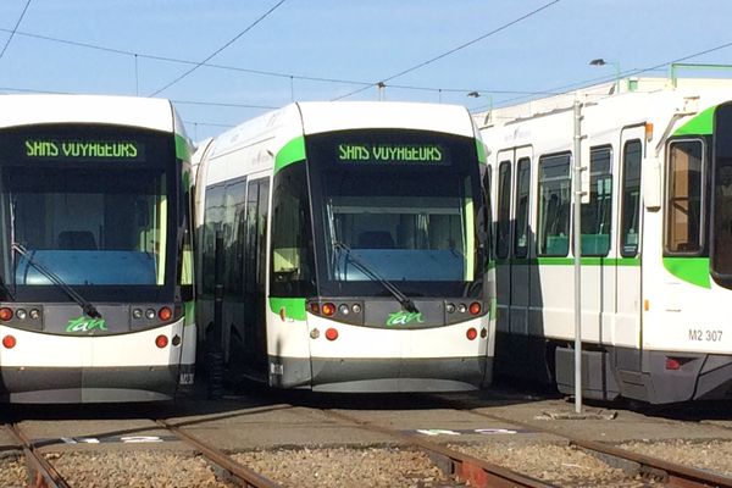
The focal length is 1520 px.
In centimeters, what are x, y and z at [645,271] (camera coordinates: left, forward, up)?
(-278, 1512, -27)

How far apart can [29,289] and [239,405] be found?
3.57 metres

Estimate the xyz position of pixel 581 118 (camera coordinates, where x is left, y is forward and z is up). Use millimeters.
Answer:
(-2372, 16750, 1378)

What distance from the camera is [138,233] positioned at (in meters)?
15.0

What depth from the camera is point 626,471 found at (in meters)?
11.8

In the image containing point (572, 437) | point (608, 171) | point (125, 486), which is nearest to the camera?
point (125, 486)

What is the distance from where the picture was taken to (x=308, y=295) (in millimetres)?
15789

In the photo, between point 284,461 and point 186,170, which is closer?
point 284,461

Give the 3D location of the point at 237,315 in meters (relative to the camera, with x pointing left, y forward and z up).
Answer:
(1.58, 18.61, -0.87)

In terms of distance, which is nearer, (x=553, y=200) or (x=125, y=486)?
(x=125, y=486)

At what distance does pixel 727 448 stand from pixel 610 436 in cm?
116

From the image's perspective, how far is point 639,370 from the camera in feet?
49.9

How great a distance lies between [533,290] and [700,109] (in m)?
4.17

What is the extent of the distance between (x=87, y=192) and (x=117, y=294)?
3.68 feet

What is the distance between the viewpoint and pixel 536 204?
18531mm

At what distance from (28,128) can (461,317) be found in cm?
485

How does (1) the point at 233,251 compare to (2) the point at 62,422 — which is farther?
(1) the point at 233,251

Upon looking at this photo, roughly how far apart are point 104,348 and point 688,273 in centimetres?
572

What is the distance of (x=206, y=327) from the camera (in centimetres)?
2066

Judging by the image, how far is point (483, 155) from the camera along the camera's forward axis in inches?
652

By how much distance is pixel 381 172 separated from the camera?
16.2 metres

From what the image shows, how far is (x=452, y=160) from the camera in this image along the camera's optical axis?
1638 cm

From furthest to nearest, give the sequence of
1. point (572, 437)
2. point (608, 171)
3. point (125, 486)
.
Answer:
point (608, 171), point (572, 437), point (125, 486)
